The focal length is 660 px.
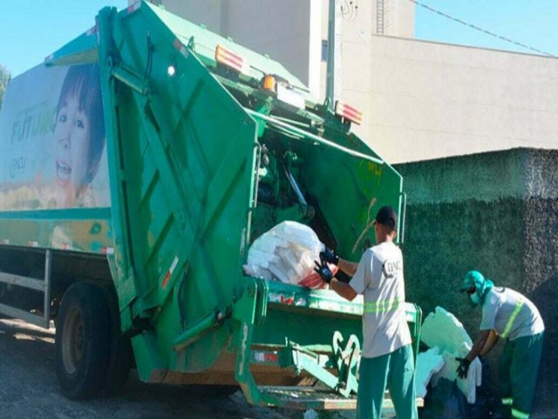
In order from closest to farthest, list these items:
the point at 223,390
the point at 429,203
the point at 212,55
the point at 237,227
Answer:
the point at 237,227, the point at 212,55, the point at 223,390, the point at 429,203

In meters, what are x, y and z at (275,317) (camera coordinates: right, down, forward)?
(-0.02, 0.67, 4.08)

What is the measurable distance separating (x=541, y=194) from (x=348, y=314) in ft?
8.49

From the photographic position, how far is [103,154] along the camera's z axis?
5.30 m

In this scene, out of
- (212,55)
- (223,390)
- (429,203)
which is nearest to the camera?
(212,55)

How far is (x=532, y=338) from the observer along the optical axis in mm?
5406

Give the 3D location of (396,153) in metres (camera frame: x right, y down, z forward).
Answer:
(3.78, -1.81, 21.12)

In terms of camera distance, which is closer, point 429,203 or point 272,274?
point 272,274

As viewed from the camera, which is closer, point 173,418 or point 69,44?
point 173,418

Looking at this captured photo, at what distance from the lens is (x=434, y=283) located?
6.66 meters

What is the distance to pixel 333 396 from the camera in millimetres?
4027

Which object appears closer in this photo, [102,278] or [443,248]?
[102,278]

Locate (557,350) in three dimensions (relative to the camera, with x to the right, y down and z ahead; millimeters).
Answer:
(2456, 1242, 5781)

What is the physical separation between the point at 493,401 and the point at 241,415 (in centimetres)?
218

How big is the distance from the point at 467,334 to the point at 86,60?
4211 millimetres

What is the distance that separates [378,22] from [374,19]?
1.03ft

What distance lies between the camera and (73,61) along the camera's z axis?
19.7ft

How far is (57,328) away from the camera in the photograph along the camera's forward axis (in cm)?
557

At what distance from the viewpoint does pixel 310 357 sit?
404cm

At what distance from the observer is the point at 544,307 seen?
5.86m

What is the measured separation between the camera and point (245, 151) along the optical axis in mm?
3910

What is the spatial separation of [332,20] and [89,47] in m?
5.71

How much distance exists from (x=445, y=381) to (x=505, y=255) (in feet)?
4.31
